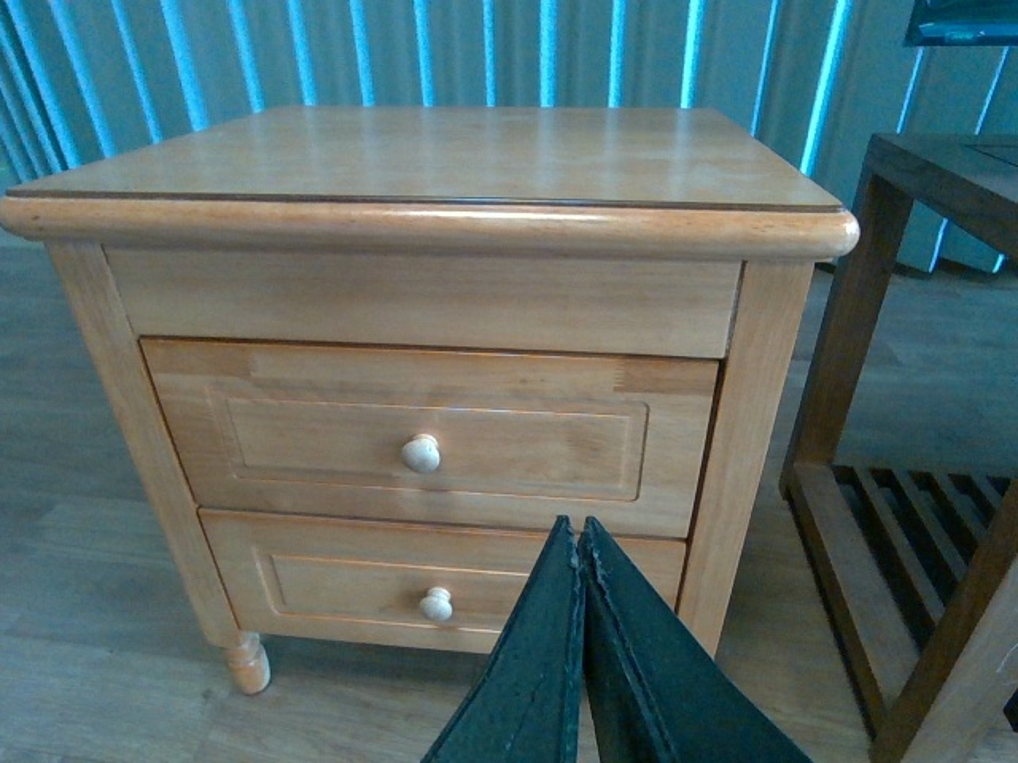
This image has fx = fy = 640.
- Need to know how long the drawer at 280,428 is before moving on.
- 36.8 cm
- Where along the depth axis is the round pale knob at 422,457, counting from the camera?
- 41.1 cm
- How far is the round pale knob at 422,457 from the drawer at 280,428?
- 10.6 cm
